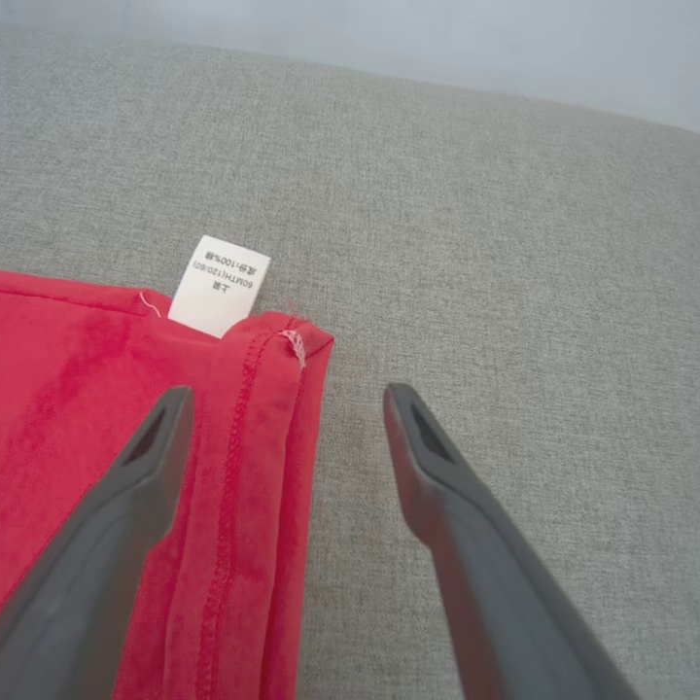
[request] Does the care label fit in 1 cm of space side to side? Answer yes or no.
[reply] No
